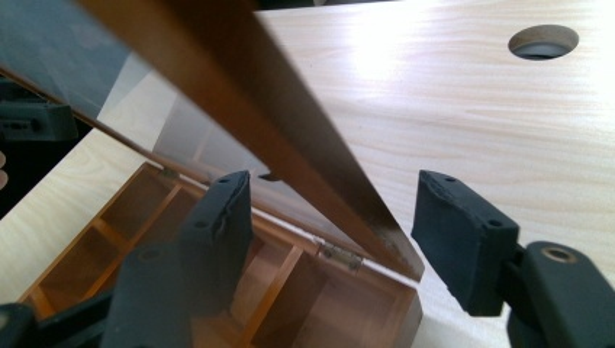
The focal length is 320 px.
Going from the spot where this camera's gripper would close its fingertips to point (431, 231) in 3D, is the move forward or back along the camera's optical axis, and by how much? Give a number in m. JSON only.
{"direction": "back", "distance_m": 0.023}

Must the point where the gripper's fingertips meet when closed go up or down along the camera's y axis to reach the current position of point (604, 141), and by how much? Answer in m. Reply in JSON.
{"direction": "up", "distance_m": 0.028}

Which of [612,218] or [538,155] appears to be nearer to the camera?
[612,218]

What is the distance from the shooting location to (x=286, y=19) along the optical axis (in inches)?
18.92

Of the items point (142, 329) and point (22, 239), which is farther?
point (22, 239)

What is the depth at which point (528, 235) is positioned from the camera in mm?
192

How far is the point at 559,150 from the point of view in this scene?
0.22 meters

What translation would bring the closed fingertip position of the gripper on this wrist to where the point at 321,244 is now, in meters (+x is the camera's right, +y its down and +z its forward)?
(-0.001, 0.034, 0.067)

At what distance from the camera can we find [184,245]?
0.07 m

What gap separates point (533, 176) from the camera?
212 millimetres

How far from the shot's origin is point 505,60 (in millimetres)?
280

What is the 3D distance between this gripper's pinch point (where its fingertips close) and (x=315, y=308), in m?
0.12

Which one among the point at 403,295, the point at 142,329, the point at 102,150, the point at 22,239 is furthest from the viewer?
the point at 102,150

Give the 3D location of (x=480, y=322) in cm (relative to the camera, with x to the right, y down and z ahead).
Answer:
(9.8, 8.4, 17.6)

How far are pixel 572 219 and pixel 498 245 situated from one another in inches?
6.64

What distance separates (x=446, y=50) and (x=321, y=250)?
253mm

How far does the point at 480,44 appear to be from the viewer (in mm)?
303

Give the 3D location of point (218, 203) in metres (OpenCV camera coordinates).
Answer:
(-0.022, 0.008, 0.079)

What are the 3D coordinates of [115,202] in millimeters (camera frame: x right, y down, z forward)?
(-169, 25, 277)

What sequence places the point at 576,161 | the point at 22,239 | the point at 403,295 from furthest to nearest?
1. the point at 22,239
2. the point at 576,161
3. the point at 403,295

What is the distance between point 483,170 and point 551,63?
0.12 m

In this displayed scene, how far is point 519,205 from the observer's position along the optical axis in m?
0.20

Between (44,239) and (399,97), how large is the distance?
0.43m

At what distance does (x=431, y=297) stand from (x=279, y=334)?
3.70 inches

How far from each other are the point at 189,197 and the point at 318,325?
142mm

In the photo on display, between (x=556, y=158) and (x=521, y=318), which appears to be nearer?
(x=521, y=318)

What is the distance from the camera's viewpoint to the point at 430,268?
0.661 feet
